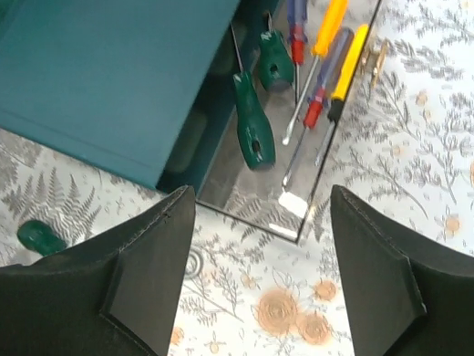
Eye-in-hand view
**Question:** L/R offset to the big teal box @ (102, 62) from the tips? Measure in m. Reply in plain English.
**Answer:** The lateral move that lines the hand up with the big teal box @ (102, 62) is 0.142 metres to the left.

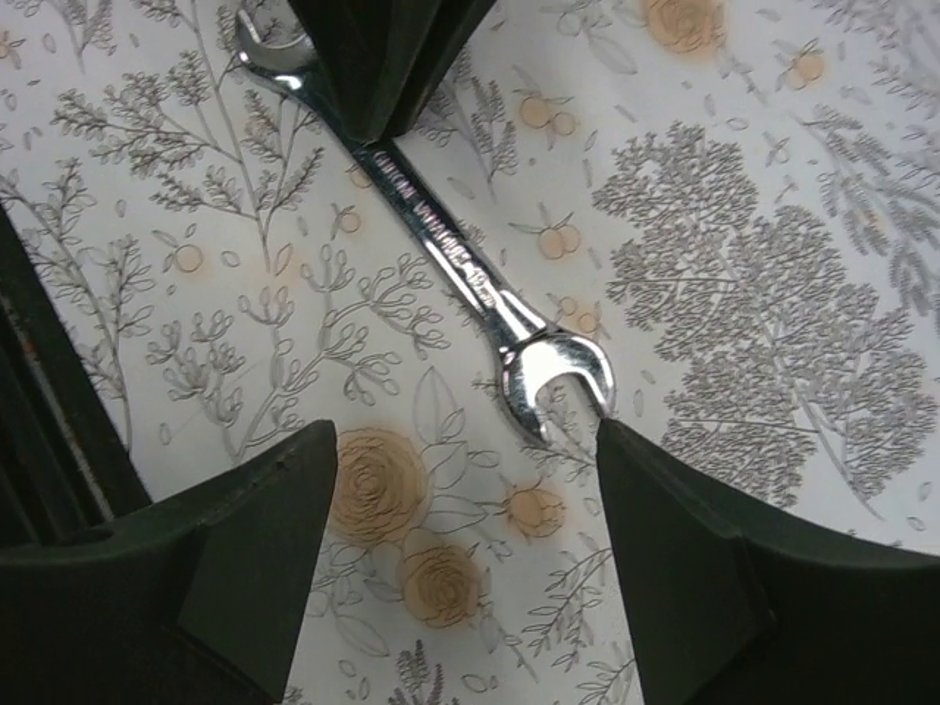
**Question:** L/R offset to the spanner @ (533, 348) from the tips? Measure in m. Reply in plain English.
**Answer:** The lateral move that lines the hand up with the spanner @ (533, 348) is 0.023 metres to the right.

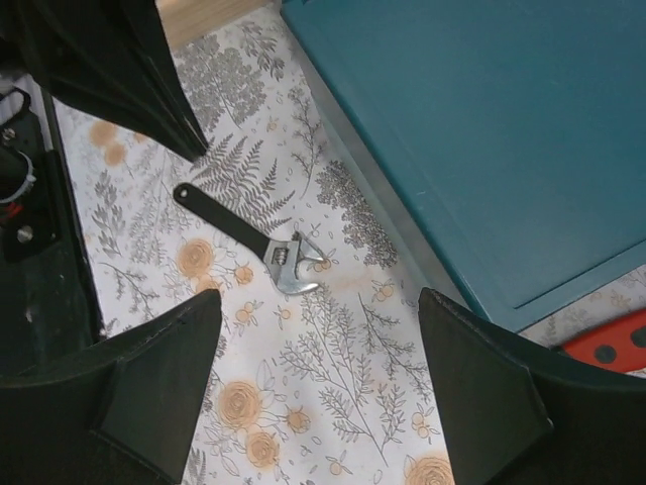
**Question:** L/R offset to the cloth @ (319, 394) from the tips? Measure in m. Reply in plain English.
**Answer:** The lateral move that lines the hand up with the cloth @ (319, 394) is 0.002 metres to the left.

